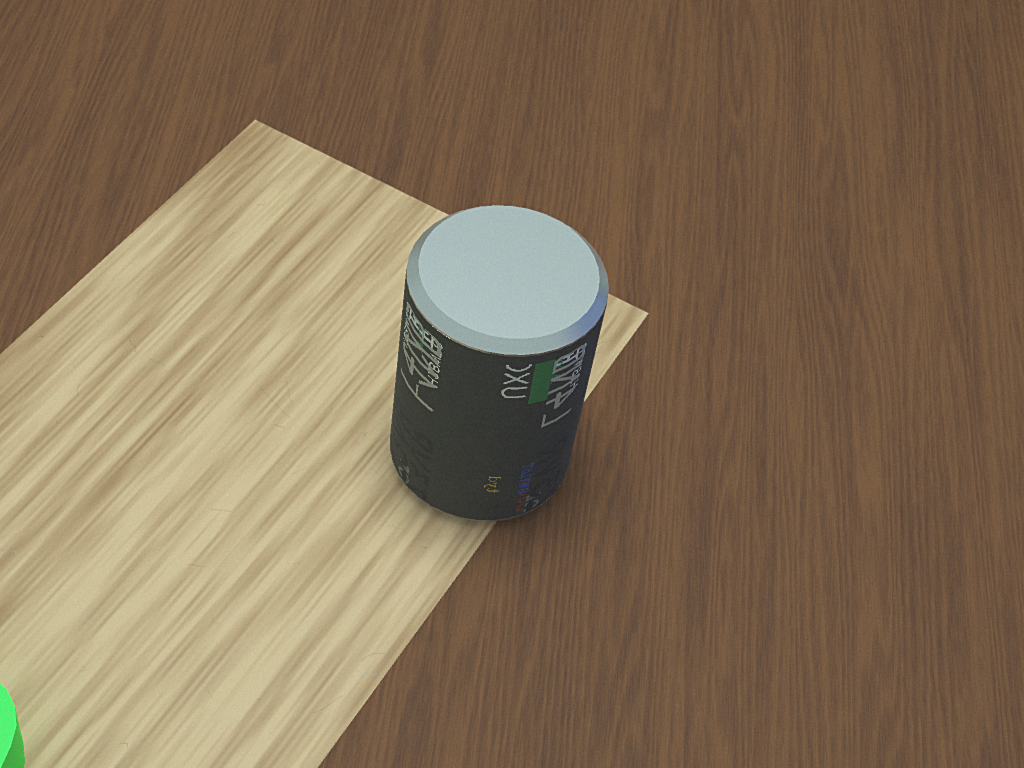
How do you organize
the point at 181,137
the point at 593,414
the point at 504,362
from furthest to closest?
1. the point at 181,137
2. the point at 593,414
3. the point at 504,362

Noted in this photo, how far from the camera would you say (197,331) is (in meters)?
0.71

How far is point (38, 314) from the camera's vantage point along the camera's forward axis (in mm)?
705

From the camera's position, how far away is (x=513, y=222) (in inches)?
24.26

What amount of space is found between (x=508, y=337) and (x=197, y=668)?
168 millimetres

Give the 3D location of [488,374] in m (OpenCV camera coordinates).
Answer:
(-0.008, -0.003, 0.589)

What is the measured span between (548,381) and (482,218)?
0.222ft

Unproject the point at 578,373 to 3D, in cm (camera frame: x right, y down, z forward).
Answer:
(2.4, -0.4, 60.9)

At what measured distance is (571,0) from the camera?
0.89m

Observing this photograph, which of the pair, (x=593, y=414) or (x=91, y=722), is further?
(x=593, y=414)

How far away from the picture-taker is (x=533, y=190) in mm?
788

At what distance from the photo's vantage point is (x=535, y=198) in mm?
785

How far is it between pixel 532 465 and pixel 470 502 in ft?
0.10

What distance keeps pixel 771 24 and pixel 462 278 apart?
0.37 metres

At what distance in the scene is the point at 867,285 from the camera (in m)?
0.77

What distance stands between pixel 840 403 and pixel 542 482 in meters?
0.15

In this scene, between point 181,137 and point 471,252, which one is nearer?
point 471,252

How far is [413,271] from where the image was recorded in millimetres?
597

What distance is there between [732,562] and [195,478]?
21.7cm

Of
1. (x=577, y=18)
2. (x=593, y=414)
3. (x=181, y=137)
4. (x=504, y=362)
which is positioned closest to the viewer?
(x=504, y=362)

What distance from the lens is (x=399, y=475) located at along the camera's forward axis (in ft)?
2.19

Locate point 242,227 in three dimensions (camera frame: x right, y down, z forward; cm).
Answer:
(-12.2, -7.1, 75.1)

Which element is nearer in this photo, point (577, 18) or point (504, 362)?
point (504, 362)
